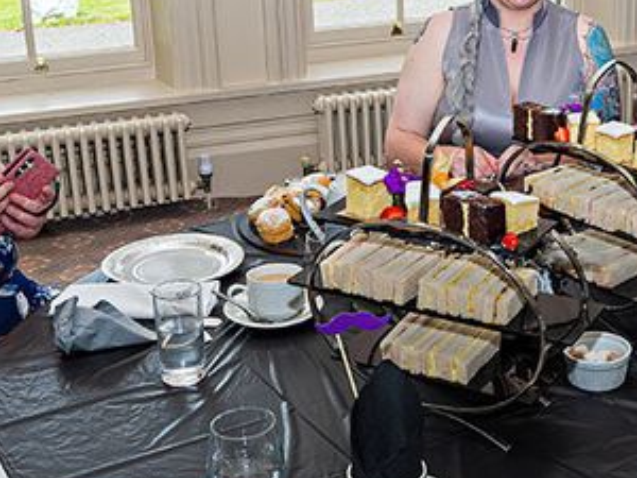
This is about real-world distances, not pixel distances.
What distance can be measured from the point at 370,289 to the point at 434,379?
0.18 metres

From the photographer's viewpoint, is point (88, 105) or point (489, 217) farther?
point (88, 105)

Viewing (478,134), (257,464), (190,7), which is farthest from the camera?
(190,7)

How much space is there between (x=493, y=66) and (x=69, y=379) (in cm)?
151

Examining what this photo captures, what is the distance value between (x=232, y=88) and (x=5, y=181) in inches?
109

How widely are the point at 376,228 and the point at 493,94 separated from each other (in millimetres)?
1313

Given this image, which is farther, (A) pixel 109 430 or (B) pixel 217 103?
(B) pixel 217 103

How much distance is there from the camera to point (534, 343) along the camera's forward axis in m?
1.76

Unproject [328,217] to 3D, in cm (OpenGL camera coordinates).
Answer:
(2, 4, -186)

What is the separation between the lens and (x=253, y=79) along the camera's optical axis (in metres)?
4.81

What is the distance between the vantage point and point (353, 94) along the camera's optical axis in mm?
4813

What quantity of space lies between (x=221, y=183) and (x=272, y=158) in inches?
10.0

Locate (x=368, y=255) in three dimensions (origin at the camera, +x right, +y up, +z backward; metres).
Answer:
(0.08, -0.03, -1.71)

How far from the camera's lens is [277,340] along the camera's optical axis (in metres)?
1.99

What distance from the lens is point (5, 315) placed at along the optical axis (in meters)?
2.29

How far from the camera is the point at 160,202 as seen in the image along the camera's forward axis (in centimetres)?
483

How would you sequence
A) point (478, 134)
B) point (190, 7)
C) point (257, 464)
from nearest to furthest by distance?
1. point (257, 464)
2. point (478, 134)
3. point (190, 7)

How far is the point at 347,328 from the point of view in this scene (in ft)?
6.10

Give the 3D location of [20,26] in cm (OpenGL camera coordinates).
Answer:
(-128, 92, -476)

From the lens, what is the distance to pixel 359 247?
1.74m

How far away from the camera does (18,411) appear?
1.83m

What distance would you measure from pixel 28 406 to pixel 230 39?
309 centimetres
